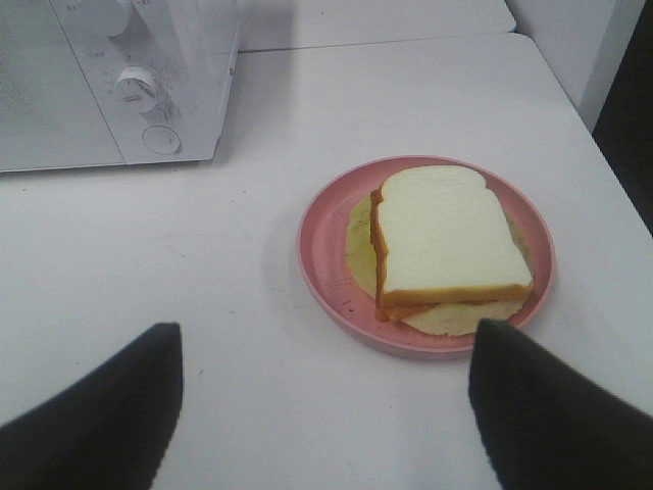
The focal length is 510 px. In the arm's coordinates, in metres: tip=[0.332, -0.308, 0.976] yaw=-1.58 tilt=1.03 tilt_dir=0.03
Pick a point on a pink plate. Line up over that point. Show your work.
Pink plate: pixel (334, 288)
Where the gripper would land: below the picture
Gap right in the picture ≈ -0.002 m
Gap up in the picture ≈ 0.169 m
Picture right, in the arm's axes = (cos(yaw), sin(yaw)) = (cos(-1.58), sin(-1.58)) = (-0.009, -1.000)
Picture up, in the arm's axes = (-sin(yaw), cos(yaw)) = (1.000, -0.009)
Move = gap right × picture right + gap up × picture up = -0.002 × (-0.009, -1.000) + 0.169 × (1.000, -0.009) = (0.169, 0.000) m
Target = tip + move = (0.332, -0.308) + (0.169, 0.000) = (0.501, -0.308) m
Length of the move = √(0.169² + 0.000²) = 0.169 m
Lined up to begin with (within 0.02 m)? 0.169 ≥ 0.02, so no
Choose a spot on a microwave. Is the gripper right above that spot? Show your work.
Microwave: pixel (112, 82)
Where the gripper would land: below the picture
Gap right in the picture ≈ -0.196 m
Gap up in the picture ≈ 0.338 m
Picture right, in the arm's axes = (cos(yaw), sin(yaw)) = (cos(-1.58), sin(-1.58)) = (-0.009, -1.000)
Picture up, in the arm's axes = (-sin(yaw), cos(yaw)) = (1.000, -0.009)
Move = gap right × picture right + gap up × picture up = -0.196 × (-0.009, -1.000) + 0.338 × (1.000, -0.009) = (0.340, 0.193) m
Target = tip + move = (0.332, -0.308) + (0.340, 0.193) = (0.672, -0.115) m
Length of the move = √(0.340² + 0.193²) = 0.391 m
Lined up (within 0.02 m)? 0.391 ≥ 0.02, so no
